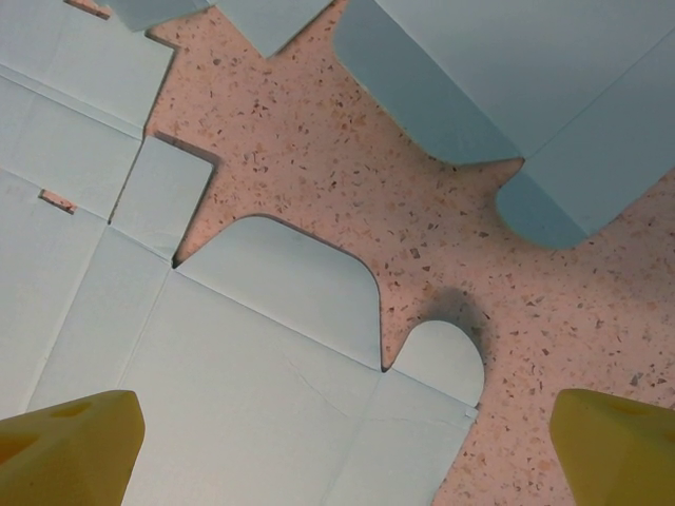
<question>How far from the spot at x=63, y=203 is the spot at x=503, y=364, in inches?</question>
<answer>Approx. 8.2 inches.</answer>
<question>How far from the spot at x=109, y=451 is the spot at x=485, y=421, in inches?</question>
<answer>Approx. 5.4 inches.</answer>
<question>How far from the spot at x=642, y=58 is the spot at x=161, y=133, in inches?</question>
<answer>Approx. 7.9 inches.</answer>
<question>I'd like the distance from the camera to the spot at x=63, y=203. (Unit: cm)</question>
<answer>Approx. 19.2 centimetres.</answer>
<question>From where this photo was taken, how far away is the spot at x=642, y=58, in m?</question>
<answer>Approx. 0.159 metres.</answer>
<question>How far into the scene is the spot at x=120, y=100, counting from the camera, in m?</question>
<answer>Approx. 0.189 metres.</answer>
